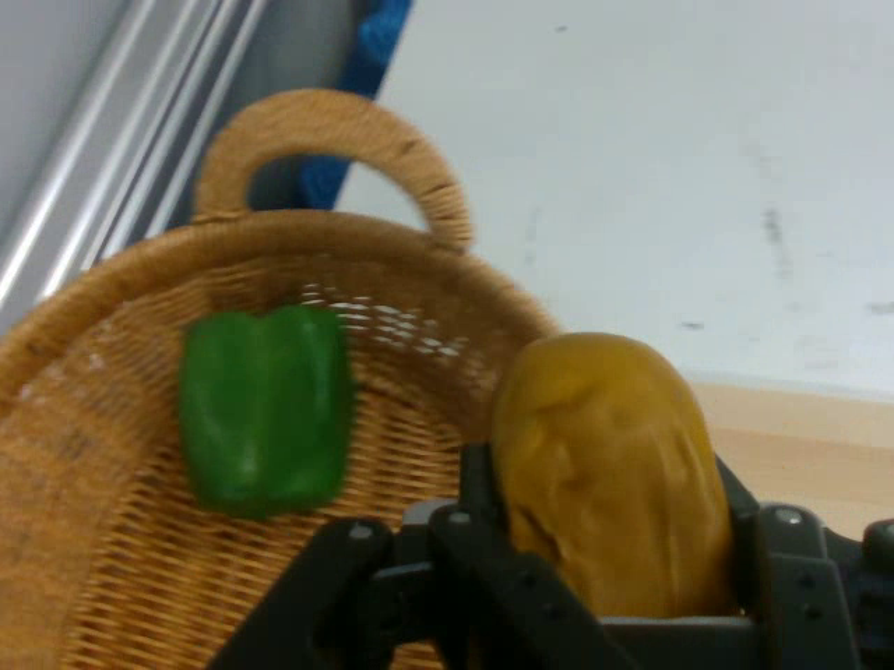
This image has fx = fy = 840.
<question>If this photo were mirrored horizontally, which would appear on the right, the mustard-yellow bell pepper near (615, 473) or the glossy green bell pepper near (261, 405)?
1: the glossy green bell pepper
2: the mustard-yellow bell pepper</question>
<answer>1</answer>
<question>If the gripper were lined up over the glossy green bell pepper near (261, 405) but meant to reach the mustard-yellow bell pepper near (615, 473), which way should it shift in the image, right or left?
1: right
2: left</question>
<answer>1</answer>
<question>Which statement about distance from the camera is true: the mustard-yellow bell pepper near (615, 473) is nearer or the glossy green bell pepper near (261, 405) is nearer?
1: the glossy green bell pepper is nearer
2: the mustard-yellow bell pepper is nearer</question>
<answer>2</answer>
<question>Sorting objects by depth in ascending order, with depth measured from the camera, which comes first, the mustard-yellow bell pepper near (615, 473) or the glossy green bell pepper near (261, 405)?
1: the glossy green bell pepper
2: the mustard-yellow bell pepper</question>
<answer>2</answer>
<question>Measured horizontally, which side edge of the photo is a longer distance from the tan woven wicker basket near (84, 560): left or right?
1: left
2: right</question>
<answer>2</answer>
